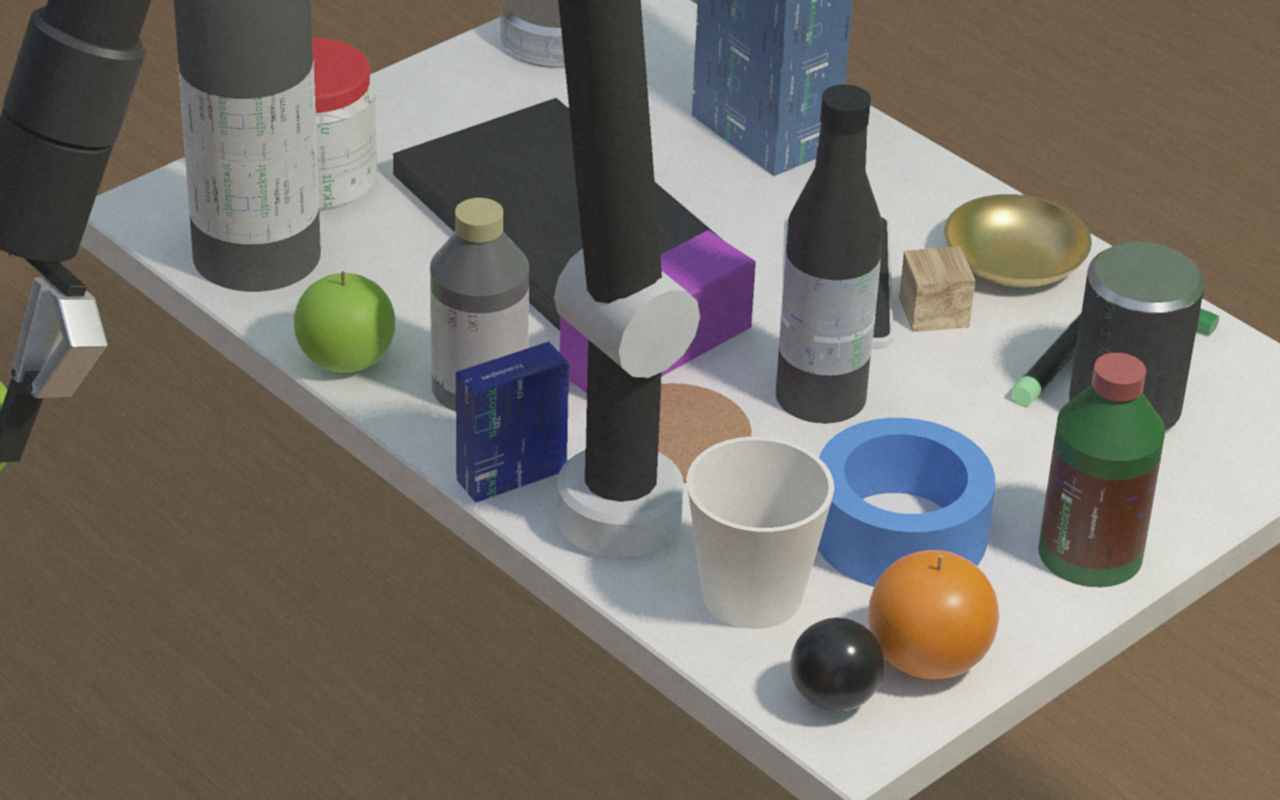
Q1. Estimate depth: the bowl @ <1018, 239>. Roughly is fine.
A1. 2.2 m

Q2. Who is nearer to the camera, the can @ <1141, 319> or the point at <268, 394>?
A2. The can @ <1141, 319>

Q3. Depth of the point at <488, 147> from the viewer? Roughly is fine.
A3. 2.2 m

